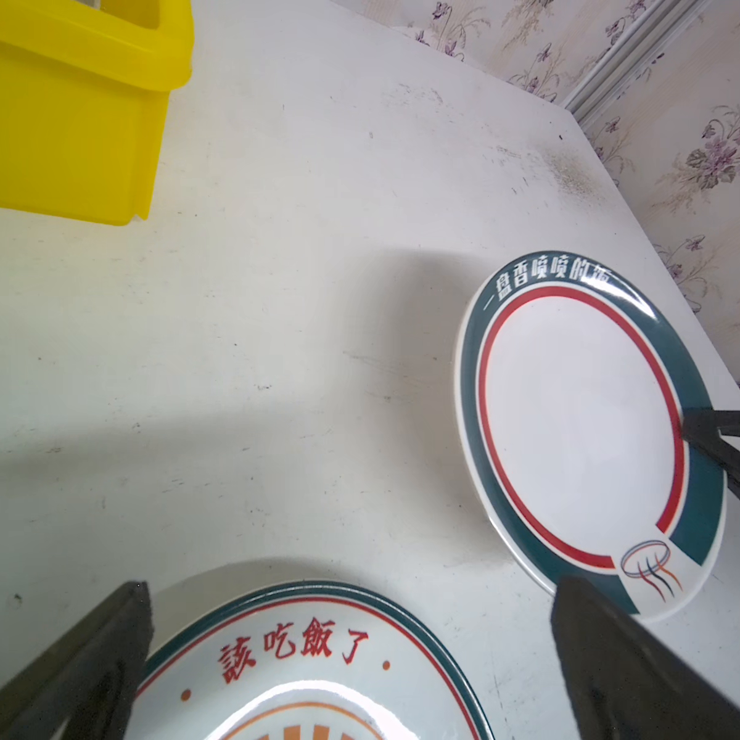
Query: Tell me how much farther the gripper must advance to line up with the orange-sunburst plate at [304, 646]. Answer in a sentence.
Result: The remaining forward travel before the fingers are even with the orange-sunburst plate at [304, 646] is 4.0 centimeters.
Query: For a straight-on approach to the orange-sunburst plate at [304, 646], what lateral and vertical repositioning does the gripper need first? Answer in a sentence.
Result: In its own frame, the gripper should go toward the orange-sunburst plate at [304, 646] by 1.9 centimeters to the left and 8.1 centimeters down.
